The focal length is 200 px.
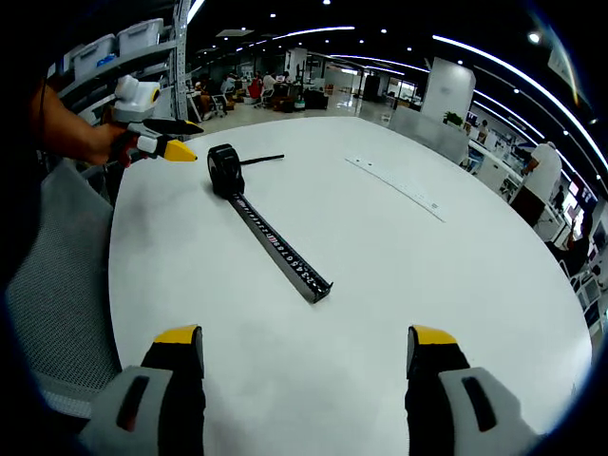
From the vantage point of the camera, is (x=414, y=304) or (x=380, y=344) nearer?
(x=380, y=344)

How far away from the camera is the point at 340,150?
1.835 ft

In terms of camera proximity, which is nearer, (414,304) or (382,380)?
(382,380)

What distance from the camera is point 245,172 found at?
0.414m

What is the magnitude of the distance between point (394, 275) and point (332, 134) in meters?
0.601

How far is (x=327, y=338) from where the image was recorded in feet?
0.628

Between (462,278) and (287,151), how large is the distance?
504mm

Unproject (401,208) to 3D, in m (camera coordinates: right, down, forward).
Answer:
(0.194, -0.053, 0.373)

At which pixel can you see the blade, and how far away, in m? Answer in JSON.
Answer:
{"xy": [280, 247], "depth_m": 0.260}

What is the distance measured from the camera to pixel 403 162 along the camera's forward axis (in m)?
0.564

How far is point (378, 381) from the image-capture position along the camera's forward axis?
0.157 m

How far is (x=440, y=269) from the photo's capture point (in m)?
0.269

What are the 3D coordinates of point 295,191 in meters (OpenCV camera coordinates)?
(-0.019, -0.082, 0.375)

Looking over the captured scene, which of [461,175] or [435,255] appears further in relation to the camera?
[461,175]

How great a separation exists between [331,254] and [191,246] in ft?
0.662

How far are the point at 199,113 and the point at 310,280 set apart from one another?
4.538m

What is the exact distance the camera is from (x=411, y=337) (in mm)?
98

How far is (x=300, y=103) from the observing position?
4.001m
